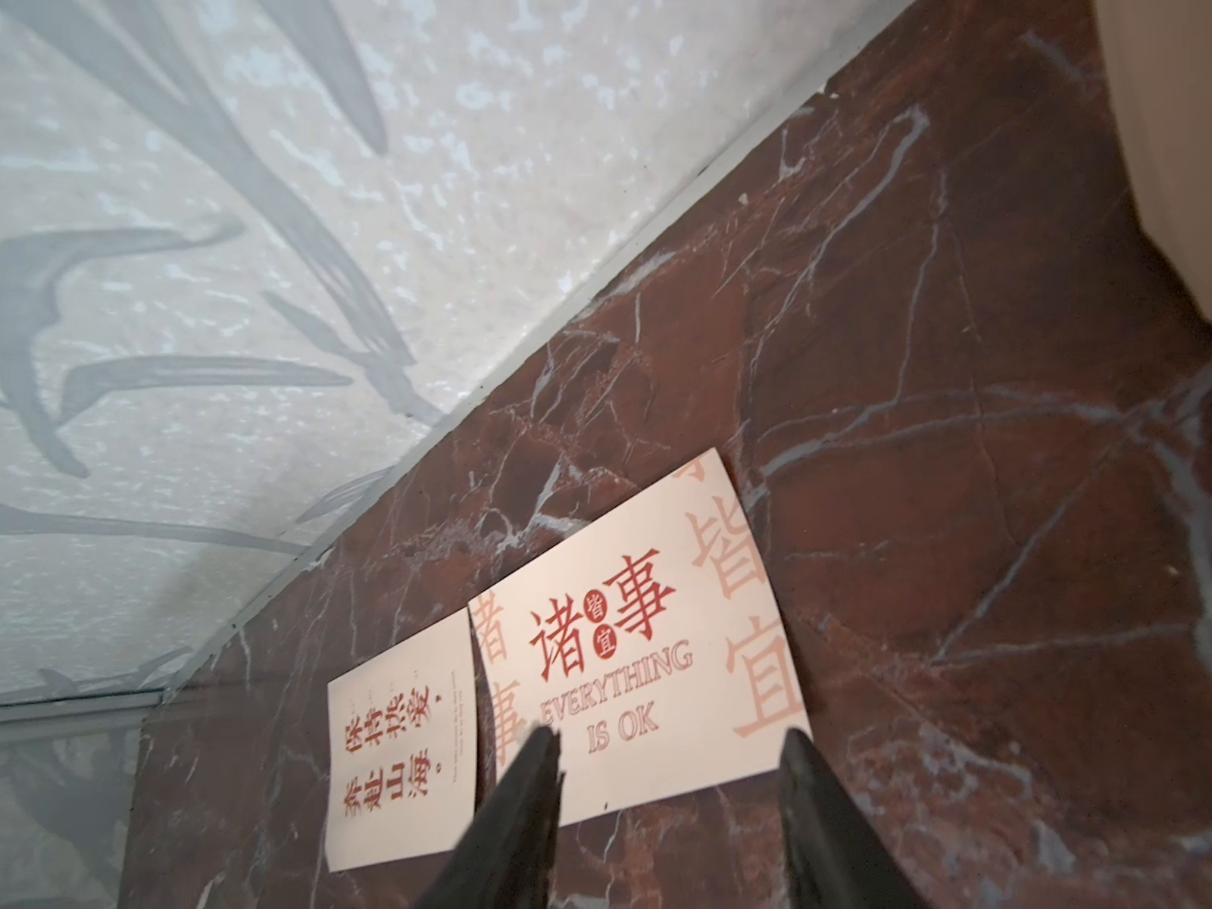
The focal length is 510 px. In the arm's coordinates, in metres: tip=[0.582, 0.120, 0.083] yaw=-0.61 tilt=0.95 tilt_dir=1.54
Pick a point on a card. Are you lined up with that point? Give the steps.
Card: pixel (631, 635)
Spot straight below the gripper: (807, 706)
Gap right in the picture ≈ -0.069 m
Gap up in the picture ≈ 0.017 m
Picture right, in the arm's axes = (cos(yaw), sin(yaw)) = (cos(-0.61), sin(-0.61)) = (0.820, -0.573)
Picture up, in the arm's axes = (-sin(yaw), cos(yaw)) = (0.573, 0.820)
Move = gap right * picture right + gap up * picture up = -0.069 * (0.820, -0.573) + 0.017 * (0.573, 0.820) = (-0.047, 0.053) m
New position = tip + move = (0.582, 0.120) + (-0.047, 0.053) = (0.535, 0.173) m
Distance to move = sqrt((-0.047)^2 + 0.053^2) = 0.071 m
Lined up (within 0.02 m)? 0.071 >= 0.02, so no
